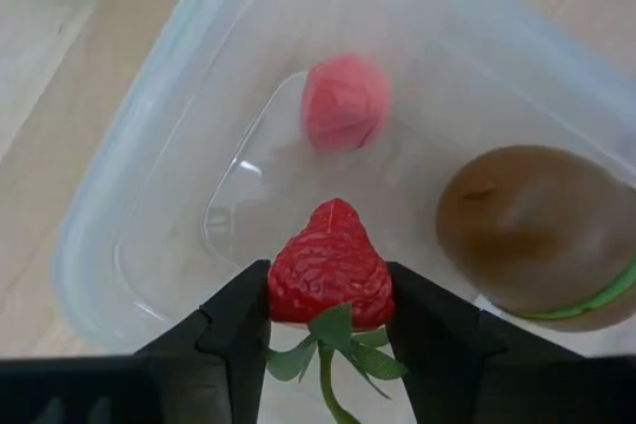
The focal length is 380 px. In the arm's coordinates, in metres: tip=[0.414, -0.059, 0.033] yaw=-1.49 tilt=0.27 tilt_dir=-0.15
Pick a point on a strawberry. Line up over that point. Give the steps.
Strawberry: pixel (331, 279)
Going straight down, the gripper lands at: (331, 282)
Offset right in the image ≈ -0.004 m
Offset up in the image ≈ 0.006 m
Image right, in the arm's axes = (cos(yaw), sin(yaw)) = (cos(-1.49), sin(-1.49)) = (0.081, -0.997)
Image up, in the arm's axes = (-sin(yaw), cos(yaw)) = (0.997, 0.081)
Move = offset right * image right + offset up * image up = -0.004 * (0.081, -0.997) + 0.006 * (0.997, 0.081) = (0.006, 0.004) m
Target = tip + move = (0.414, -0.059) + (0.006, 0.004) = (0.420, -0.055) m
Length of the move = sqrt(0.006^2 + 0.004^2) = 0.007 m
Already lined up (within 0.02 m)? 0.007 < 0.02, so yes
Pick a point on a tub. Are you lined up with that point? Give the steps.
Tub: pixel (128, 201)
Going straight down, the gripper lands at: (331, 282)
Offset right in the image ≈ -0.071 m
Offset up in the image ≈ 0.022 m
Image right, in the arm's axes = (cos(yaw), sin(yaw)) = (cos(-1.49), sin(-1.49)) = (0.081, -0.997)
Image up, in the arm's axes = (-sin(yaw), cos(yaw)) = (0.997, 0.081)
Move = offset right * image right + offset up * image up = -0.071 * (0.081, -0.997) + 0.022 * (0.997, 0.081) = (0.016, 0.073) m
Target = tip + move = (0.414, -0.059) + (0.016, 0.073) = (0.430, 0.014) m
Length of the move = sqrt(0.016^2 + 0.073^2) = 0.075 m
Lined up (within 0.02 m)? 0.075 >= 0.02, so no
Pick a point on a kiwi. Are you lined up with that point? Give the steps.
Kiwi: pixel (535, 230)
Going straight down, the gripper lands at: (331, 282)
Offset right in the image ≈ 0.052 m
Offset up in the image ≈ 0.016 m
Image right, in the arm's axes = (cos(yaw), sin(yaw)) = (cos(-1.49), sin(-1.49)) = (0.081, -0.997)
Image up, in the arm's axes = (-sin(yaw), cos(yaw)) = (0.997, 0.081)
Move = offset right * image right + offset up * image up = 0.052 * (0.081, -0.997) + 0.016 * (0.997, 0.081) = (0.020, -0.051) m
Target = tip + move = (0.414, -0.059) + (0.020, -0.051) = (0.434, -0.110) m
Length of the move = sqrt(0.020^2 + (-0.051)^2) = 0.055 m
Lined up (within 0.02 m)? 0.055 >= 0.02, so no
